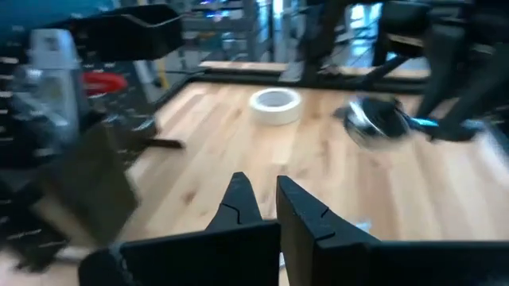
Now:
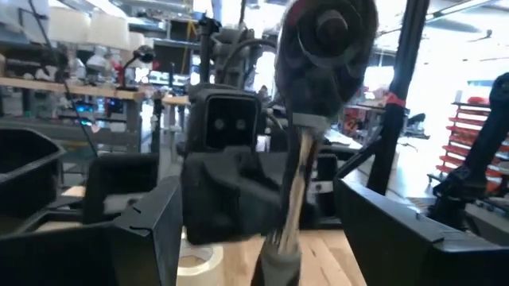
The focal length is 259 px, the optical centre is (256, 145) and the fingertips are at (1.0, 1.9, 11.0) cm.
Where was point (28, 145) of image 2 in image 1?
[159, 13]
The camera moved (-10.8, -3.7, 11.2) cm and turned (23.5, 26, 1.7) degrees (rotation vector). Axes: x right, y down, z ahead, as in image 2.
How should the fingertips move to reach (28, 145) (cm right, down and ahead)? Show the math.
In image 1: (159, 13)
Lens distortion: small, but the point shifts too little to triangulate reliably
Estimated depth ≈ 21.2 cm
Right of the camera ≈ -19.0 cm
Down from the camera ≈ 0.0 cm
From the fingertips = (right, down, depth) − fingertips = (-19.0, 0.0, 21.2) − (1.0, 1.9, 11.0) = (-20.0, -1.9, 10.2) cm
Between the fingers? no
